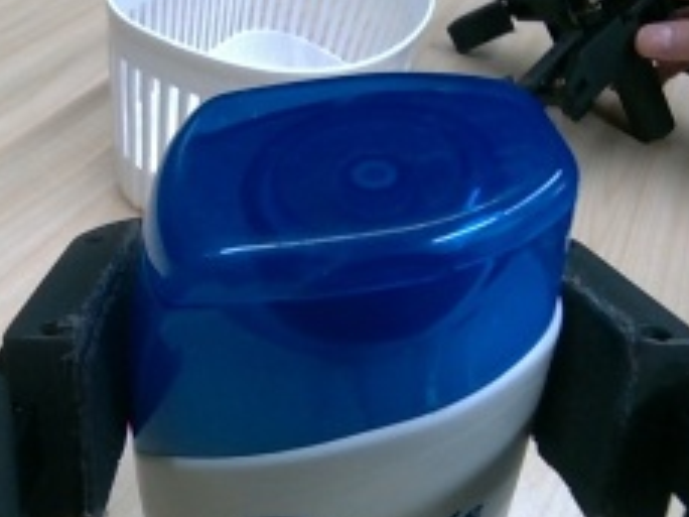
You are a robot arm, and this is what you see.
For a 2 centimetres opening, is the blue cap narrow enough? Nope.
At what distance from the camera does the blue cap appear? 7.1 centimetres.
